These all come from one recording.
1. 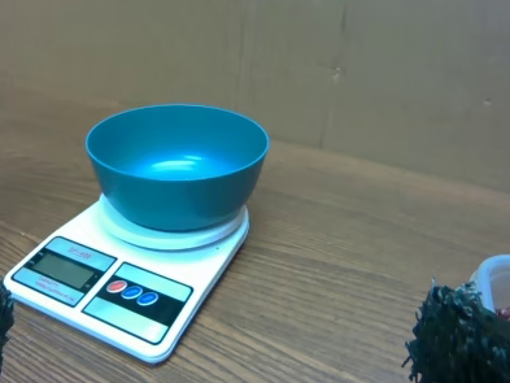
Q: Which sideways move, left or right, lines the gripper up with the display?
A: Left.
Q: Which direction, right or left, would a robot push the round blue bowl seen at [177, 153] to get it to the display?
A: Left.
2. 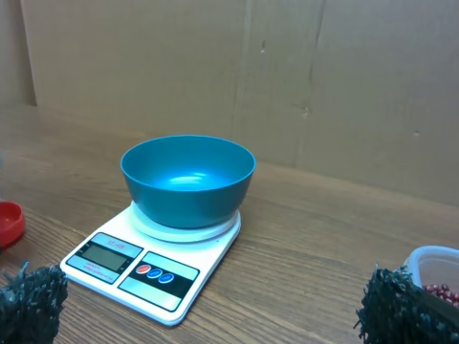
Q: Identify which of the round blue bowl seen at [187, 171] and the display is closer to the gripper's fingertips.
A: The display.
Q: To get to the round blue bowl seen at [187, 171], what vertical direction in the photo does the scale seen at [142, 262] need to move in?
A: Up.
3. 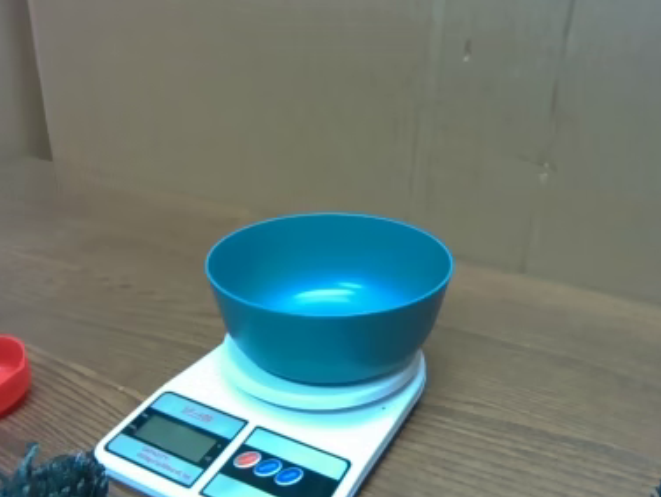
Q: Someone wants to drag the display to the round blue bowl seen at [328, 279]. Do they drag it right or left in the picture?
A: Right.
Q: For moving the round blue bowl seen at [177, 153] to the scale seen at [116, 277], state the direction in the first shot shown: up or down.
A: Down.
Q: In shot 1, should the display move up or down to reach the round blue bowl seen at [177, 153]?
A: Up.
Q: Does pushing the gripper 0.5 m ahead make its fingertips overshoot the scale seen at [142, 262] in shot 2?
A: Yes.
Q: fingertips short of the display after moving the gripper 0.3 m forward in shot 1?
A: No.
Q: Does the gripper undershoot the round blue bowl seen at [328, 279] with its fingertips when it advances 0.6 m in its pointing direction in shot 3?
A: No.
